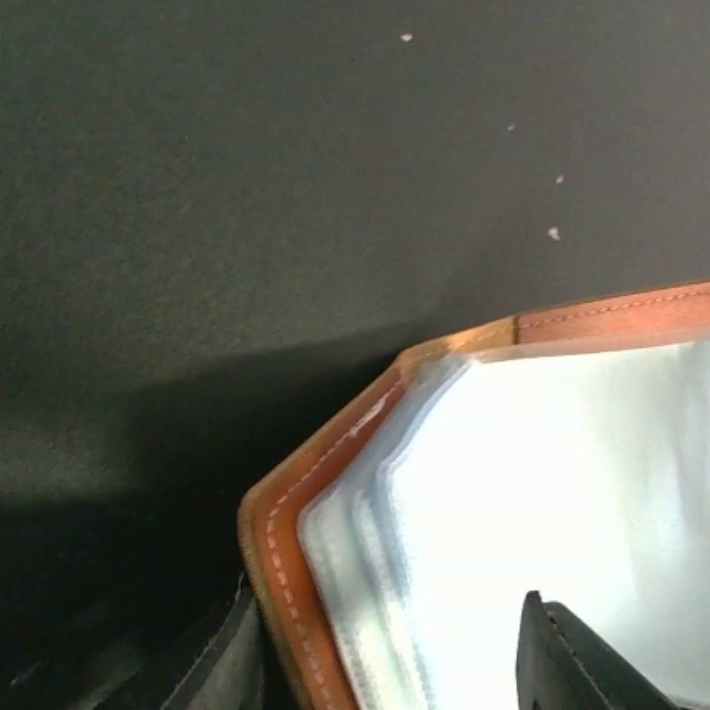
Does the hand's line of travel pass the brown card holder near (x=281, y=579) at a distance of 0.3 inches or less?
no
